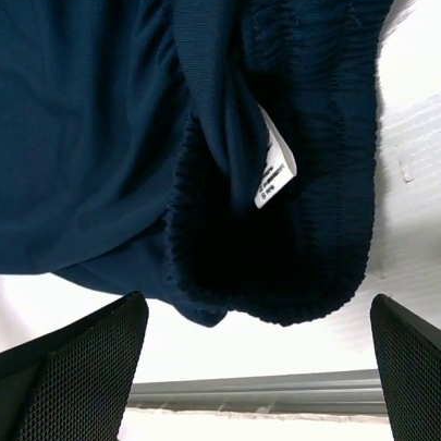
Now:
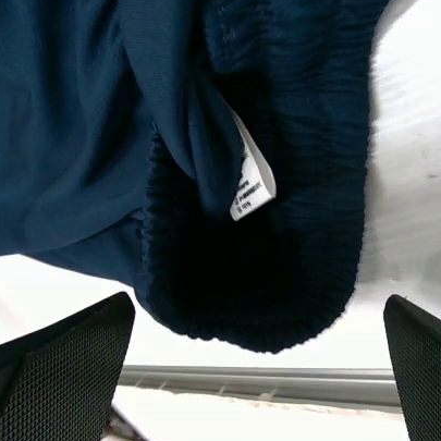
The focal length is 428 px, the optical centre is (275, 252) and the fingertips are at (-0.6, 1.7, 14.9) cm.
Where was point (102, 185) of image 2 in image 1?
[136, 196]
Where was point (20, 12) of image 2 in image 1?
[81, 44]
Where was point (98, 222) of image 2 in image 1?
[130, 228]
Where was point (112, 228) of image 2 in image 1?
[143, 235]
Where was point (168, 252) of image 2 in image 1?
[189, 227]
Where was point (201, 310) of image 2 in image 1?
[221, 289]
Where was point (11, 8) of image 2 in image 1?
[74, 42]
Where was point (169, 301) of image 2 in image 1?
[189, 278]
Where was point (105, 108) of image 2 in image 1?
[148, 121]
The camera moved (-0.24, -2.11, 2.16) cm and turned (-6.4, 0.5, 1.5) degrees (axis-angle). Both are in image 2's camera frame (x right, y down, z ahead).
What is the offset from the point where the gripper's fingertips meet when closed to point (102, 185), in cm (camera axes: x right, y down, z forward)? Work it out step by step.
Same point in image 1: (136, 196)
Lens distortion: small
With the camera's turn undone = (136, 196) rotated by (6.4, -0.5, -1.5) degrees = (127, 150)
Disparity in y = 150 - 185 = -35 px
Pixels from centre = 150 - 252 = -102 px
Depth = (focal length × move down - pixels from centre × move ahead) / disparity = (428 × (-2.11) - (-102) × 2.16) / (-35) = (-903.08 - (-220.32)) / (-35) = -682.76 / (-35) = 19.5 cm
Right of the camera = (x - centre x) × depth / focal length = (102 - 275) × 19.5 / 428 = -7.9 cm
Down from the camera = (y - centre y) × depth / focal length = (185 - 252) × 19.5 / 428 = -3.1 cm
Offset = (right, down, depth) - fingertips = (-7.9, -3.1, 19.5) - (-0.6, 1.7, 14.9) = (-7.3, -4.8, 4.6) cm
Between the fingers? no
